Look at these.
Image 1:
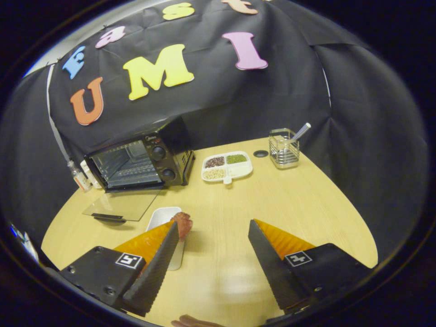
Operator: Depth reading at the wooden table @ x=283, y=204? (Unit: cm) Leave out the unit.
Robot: 28.8
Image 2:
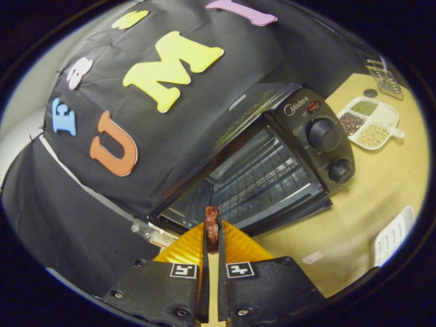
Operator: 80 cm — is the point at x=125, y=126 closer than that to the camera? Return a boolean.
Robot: True
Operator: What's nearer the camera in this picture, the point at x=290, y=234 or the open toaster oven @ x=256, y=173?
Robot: point at x=290, y=234
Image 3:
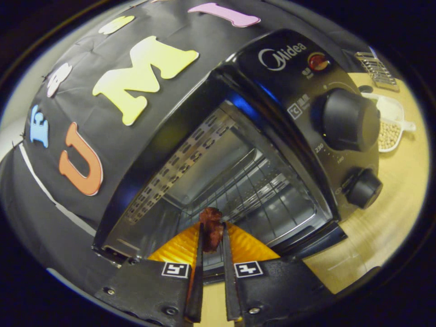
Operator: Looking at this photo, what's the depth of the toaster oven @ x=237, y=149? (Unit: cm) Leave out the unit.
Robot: 29.0
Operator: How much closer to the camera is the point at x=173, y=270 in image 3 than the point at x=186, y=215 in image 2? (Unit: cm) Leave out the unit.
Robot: 22.6
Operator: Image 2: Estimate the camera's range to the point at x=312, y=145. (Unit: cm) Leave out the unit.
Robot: 13.3
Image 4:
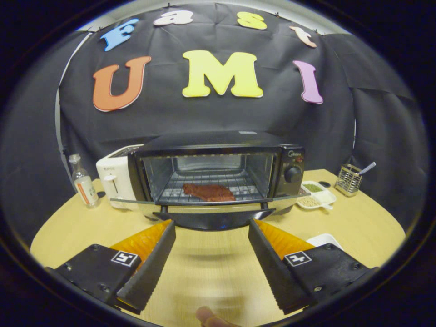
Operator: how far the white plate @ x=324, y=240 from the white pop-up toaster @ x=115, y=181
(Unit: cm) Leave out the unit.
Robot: 48.3
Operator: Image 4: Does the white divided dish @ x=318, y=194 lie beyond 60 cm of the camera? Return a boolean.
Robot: False
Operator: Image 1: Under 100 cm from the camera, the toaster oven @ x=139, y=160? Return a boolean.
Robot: True
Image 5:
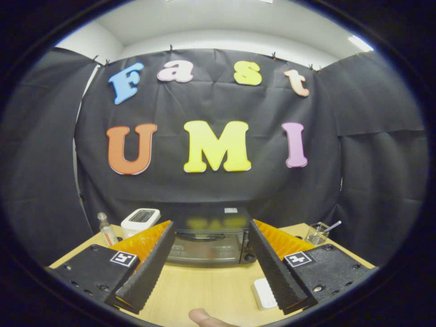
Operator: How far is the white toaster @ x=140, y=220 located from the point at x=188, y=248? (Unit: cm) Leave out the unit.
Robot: 22.5
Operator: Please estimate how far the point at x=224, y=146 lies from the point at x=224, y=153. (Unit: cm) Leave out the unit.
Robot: 4.7
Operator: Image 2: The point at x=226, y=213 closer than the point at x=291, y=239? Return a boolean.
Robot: False
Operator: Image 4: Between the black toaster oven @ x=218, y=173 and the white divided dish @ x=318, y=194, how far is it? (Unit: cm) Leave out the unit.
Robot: 33.7
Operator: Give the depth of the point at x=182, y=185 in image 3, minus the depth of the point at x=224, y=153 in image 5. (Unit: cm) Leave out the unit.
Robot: -44.6
